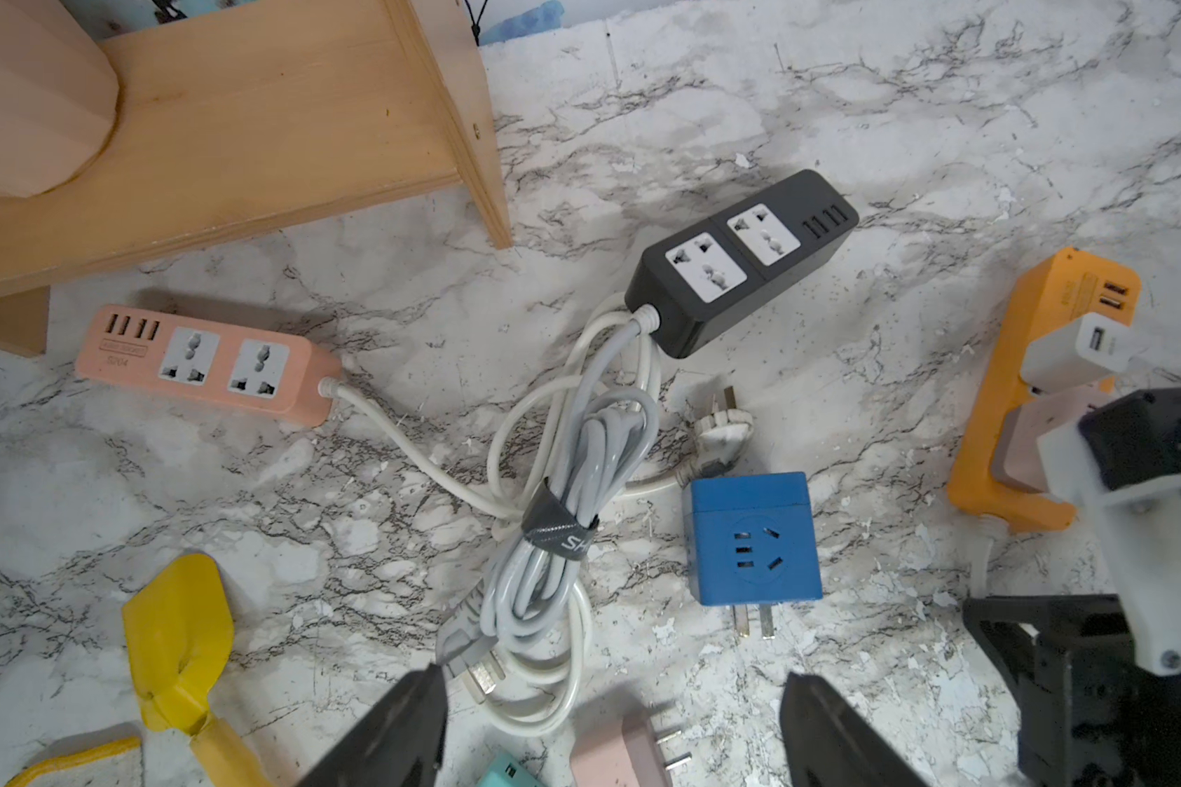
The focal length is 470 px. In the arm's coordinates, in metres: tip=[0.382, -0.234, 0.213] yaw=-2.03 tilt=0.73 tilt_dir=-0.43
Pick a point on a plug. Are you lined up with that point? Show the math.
Plug: at (1081, 350)
Spot straight below the gripper: (617, 608)
Error right in the image ≈ 0.233 m
Error up in the image ≈ 0.120 m
Image right, in the arm's axes = (cos(yaw), sin(yaw)) = (cos(-2.03), sin(-2.03)) = (-0.443, -0.896)
Image up, in the arm's axes = (-sin(yaw), cos(yaw)) = (0.896, -0.443)
Move = error right · image right + error up · image up = 0.233 · (-0.443, -0.896) + 0.120 · (0.896, -0.443) = (0.004, -0.262) m
Target = tip + move = (0.382, -0.234) + (0.004, -0.262) = (0.386, -0.496) m
Length of the move = √(0.004² + (-0.262)²) = 0.262 m
Lined up (within 0.02 m)? 0.262 ≥ 0.02, so no
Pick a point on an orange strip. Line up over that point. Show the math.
Orange strip: at (1051, 291)
Spot straight below the gripper: (617, 608)
Error right in the image ≈ 0.259 m
Error up in the image ≈ 0.169 m
Image right, in the arm's axes = (cos(yaw), sin(yaw)) = (cos(-2.03), sin(-2.03)) = (-0.443, -0.896)
Image up, in the arm's axes = (-sin(yaw), cos(yaw)) = (0.896, -0.443)
Move = error right · image right + error up · image up = 0.259 · (-0.443, -0.896) + 0.169 · (0.896, -0.443) = (0.037, -0.307) m
Target = tip + move = (0.382, -0.234) + (0.037, -0.307) = (0.419, -0.541) m
Length of the move = √(0.037² + (-0.307)²) = 0.309 m
Lined up already (within 0.02 m)? 0.309 ≥ 0.02, so no
